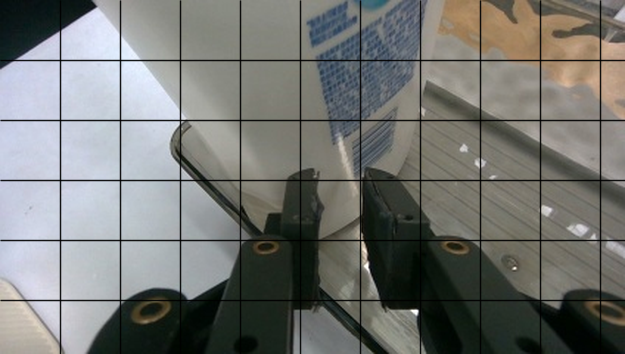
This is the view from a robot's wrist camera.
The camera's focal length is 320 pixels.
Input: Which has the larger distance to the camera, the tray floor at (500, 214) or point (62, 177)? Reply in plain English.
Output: Looking at the tray floor at (500, 214) and point (62, 177), the one further back is point (62, 177).
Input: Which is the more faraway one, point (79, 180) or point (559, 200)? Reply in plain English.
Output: Looking at point (79, 180) and point (559, 200), the one further back is point (79, 180).
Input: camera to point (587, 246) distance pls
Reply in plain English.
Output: The camera sees point (587, 246) at a depth of 15.7 cm.
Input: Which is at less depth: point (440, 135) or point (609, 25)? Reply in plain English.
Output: Of point (440, 135) and point (609, 25), the one in front from the camera's view is point (609, 25).
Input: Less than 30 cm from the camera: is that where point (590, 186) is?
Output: yes
